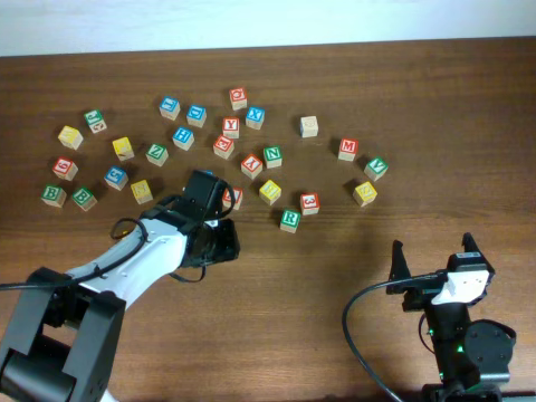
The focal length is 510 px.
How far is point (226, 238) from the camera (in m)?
0.827
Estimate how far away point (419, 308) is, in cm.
74.8
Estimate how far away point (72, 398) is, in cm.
44.7
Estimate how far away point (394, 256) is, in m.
0.768
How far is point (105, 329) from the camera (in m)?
0.451
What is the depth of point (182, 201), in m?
0.722
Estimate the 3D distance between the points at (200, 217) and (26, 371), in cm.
31.8
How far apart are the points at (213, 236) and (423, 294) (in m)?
0.318
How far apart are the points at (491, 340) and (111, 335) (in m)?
0.438
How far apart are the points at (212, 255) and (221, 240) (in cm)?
3.1
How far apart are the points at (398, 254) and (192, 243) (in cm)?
30.3
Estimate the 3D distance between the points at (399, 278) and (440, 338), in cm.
9.7
